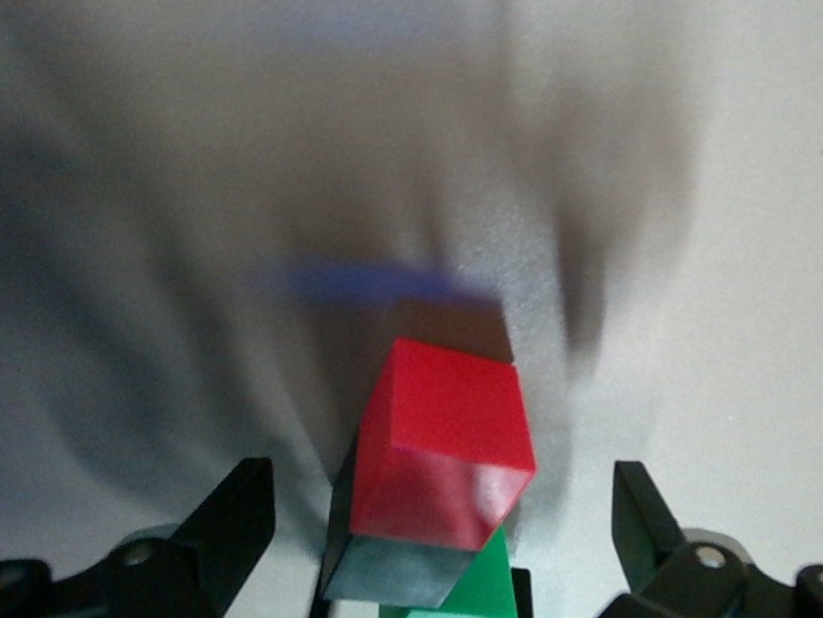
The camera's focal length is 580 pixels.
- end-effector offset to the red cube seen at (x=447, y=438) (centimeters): right by 0.3, then up by 3.2, then back by 4.0
